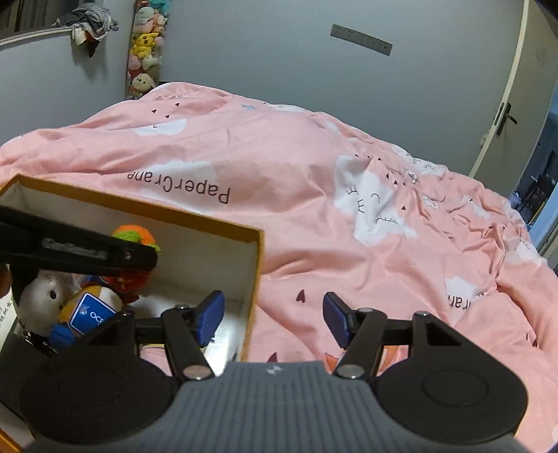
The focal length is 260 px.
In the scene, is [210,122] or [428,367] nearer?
[428,367]

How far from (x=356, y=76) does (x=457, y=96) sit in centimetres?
79.8

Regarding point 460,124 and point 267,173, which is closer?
point 267,173

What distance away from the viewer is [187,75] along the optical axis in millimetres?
1662

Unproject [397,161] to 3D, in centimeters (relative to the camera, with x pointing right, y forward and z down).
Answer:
(38.6, 73.2, -22.8)

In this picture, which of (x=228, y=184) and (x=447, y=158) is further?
(x=447, y=158)

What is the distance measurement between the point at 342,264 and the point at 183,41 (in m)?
2.027

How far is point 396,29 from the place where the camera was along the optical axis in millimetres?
1233

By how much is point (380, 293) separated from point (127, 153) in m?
0.462

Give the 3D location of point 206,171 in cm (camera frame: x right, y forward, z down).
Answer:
(-10.0, 37.1, -9.3)

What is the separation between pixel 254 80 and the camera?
165.6 centimetres

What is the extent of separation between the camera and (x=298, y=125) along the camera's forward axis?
464mm

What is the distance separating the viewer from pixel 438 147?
65.36 inches

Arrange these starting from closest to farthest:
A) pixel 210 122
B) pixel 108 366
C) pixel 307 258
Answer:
pixel 108 366
pixel 307 258
pixel 210 122

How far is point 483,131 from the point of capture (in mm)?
1386

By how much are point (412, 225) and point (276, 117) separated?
35.4cm

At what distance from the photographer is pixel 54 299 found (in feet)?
0.542

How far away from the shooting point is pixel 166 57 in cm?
155.9

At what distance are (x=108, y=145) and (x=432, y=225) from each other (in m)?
0.690

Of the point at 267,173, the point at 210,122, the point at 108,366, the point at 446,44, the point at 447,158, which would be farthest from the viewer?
the point at 447,158

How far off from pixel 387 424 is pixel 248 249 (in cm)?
19.5

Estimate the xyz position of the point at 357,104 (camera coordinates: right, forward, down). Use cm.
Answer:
(59.8, 164.7, -93.4)

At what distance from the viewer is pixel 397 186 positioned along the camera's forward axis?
539 millimetres
